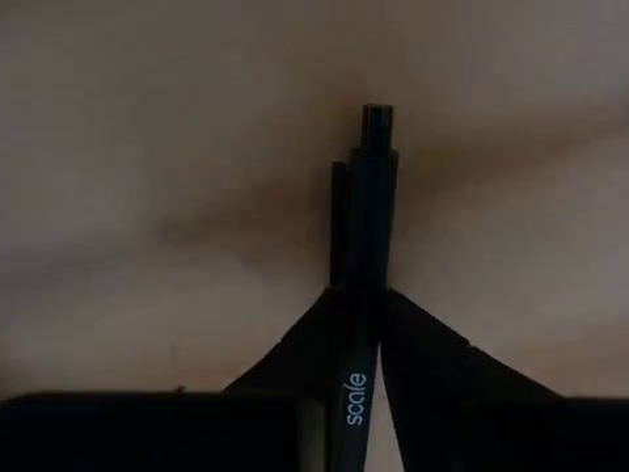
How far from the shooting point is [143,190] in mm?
100

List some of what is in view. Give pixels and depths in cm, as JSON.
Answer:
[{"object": "black pen", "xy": [359, 274], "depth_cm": 9.7}]

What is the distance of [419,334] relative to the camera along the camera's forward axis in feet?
0.254

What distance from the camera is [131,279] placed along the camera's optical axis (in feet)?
0.363

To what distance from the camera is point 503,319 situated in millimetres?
112

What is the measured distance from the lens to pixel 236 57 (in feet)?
0.284

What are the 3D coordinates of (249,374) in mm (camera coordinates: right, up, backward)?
(-10, -21, -65)

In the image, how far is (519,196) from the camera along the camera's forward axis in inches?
3.83

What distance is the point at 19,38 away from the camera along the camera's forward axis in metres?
0.086

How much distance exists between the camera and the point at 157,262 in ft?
0.355

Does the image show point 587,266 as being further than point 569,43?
Yes

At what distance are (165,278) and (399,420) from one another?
66 mm

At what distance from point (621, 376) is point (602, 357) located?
0.011 m

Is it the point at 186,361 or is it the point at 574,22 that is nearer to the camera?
the point at 574,22

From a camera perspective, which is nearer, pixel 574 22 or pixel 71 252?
pixel 574 22

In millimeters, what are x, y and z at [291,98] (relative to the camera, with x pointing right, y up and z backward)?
(-5, 29, -90)

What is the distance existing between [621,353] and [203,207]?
12.1cm

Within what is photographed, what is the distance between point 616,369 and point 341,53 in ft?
0.382
